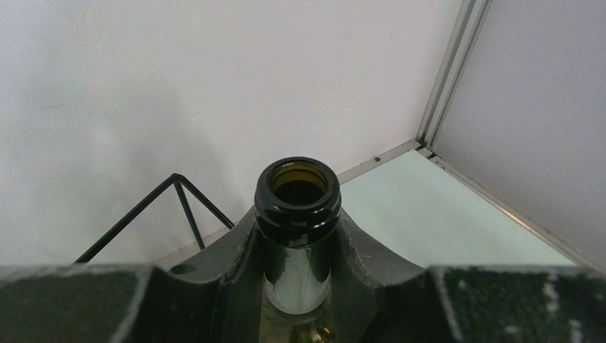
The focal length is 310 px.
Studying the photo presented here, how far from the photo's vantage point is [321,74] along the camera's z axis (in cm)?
38.7

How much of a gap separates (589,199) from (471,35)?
0.299m

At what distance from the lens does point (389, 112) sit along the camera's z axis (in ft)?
1.723

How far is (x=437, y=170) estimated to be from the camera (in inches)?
21.17

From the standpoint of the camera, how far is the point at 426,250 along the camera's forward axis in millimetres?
420

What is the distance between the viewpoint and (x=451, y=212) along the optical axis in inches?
18.51

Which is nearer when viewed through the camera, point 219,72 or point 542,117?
point 219,72

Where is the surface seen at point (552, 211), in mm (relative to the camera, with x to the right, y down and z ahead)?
(398, 63, 490)

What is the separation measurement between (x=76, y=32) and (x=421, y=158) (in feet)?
1.688

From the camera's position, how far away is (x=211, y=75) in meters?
0.304

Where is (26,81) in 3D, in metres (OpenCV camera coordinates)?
(-0.205, -0.066, 0.224)

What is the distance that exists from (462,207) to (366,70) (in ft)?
0.848

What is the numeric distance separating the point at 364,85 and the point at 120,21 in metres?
0.311

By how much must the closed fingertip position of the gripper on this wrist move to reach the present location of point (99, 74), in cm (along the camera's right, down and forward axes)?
(-16.5, -9.7, 9.8)

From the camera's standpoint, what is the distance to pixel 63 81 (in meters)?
0.236

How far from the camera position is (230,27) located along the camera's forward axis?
0.287 metres

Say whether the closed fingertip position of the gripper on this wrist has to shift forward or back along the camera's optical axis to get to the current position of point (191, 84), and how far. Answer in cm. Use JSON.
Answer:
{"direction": "forward", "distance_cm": 14.7}

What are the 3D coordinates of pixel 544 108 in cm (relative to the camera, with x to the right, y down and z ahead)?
(35.1, -9.4, 44.7)

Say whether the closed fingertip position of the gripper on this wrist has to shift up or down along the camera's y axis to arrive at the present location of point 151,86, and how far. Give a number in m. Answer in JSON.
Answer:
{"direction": "up", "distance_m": 0.096}

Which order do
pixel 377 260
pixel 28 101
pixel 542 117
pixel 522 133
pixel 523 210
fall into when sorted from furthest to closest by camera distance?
pixel 523 210, pixel 522 133, pixel 542 117, pixel 28 101, pixel 377 260

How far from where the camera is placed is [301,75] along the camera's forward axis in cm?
36.9

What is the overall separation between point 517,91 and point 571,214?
209mm

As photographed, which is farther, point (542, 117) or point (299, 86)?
point (542, 117)

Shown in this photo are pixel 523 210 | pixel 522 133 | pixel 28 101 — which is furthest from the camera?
pixel 523 210

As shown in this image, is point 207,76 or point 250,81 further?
point 250,81

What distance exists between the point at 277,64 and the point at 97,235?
0.274 m

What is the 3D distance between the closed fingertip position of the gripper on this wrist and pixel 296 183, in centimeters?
3.7
